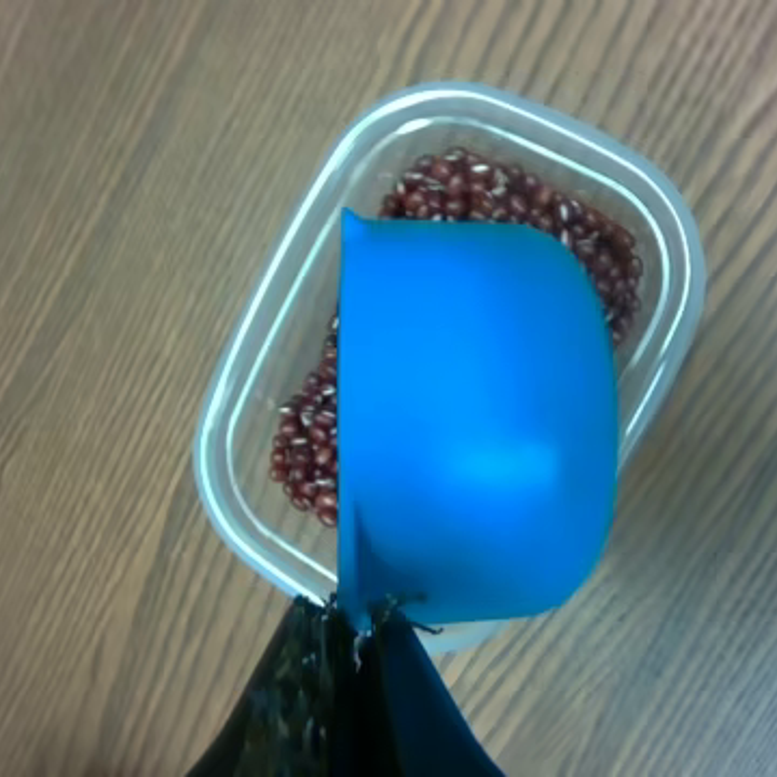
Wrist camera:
- How far must I translate sideways so my jaws align with the bowl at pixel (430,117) in inches? Return JSON. Use signs: + is right.
- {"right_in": 0.7}
- Where does the bowl lie vertically with respect to the gripper's line of approach, according to the wrist camera in inches? Return JSON. Count down as positive.
- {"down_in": -2.2}
- The blue scoop: how do the jaws need to move on all three axes to get there in inches? Return JSON. Use signs: + is right and down and forward.
- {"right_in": 0.7, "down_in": -0.8, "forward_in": 0.7}
- How much reach is still needed along the approach axis to get level with the bowl in inches? Return JSON.
- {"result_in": 5.9}
